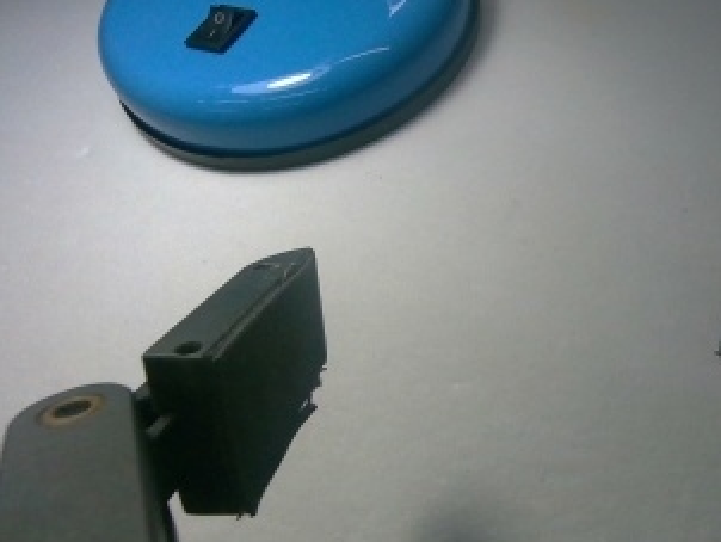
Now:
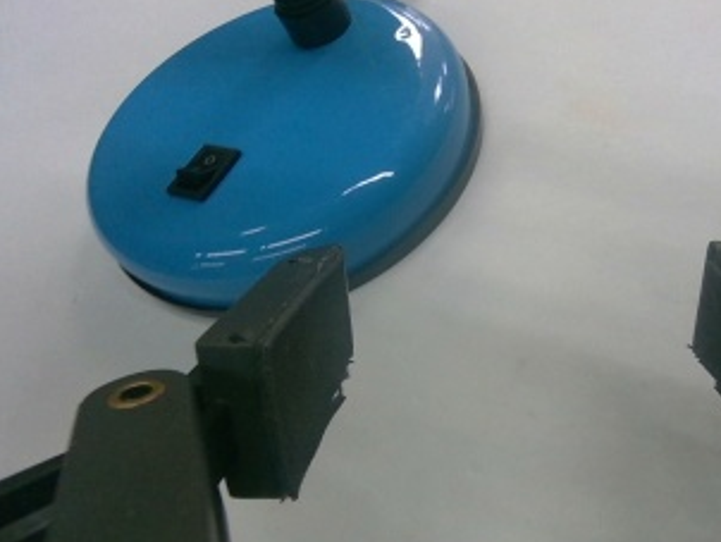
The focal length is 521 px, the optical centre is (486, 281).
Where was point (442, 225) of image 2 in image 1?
[429, 107]
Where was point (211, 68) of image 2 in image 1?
out of view
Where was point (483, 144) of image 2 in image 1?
[470, 44]
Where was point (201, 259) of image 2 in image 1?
[209, 105]
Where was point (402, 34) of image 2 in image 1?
out of view
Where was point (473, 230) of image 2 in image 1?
[457, 113]
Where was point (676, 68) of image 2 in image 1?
out of view
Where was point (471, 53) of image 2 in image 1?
out of view
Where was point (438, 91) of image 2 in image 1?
out of view
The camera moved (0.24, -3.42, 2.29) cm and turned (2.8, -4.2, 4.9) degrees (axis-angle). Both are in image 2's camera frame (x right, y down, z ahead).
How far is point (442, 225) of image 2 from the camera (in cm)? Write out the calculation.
Match in image 1: (429, 107)
Lens distortion: small
Corrected for the turn = (429, 107) rotated by (-2.8, 4.2, -4.9) degrees = (455, 140)
Disparity in y = 140 - 225 = -85 px
Pixels from centre = 140 - 281 = -141 px
Depth = (focal length * move down - pixels from centre * move ahead) / disparity = (521 * (-3.42) - (-141) * 2.29) / (-85) = (-1781.82 - (-322.89)) / (-85) = -1458.93 / (-85) = 17.2 cm
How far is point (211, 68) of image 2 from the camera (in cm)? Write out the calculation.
Match in image 1: out of view, so can't triangulate
Depth: about 19.3 cm
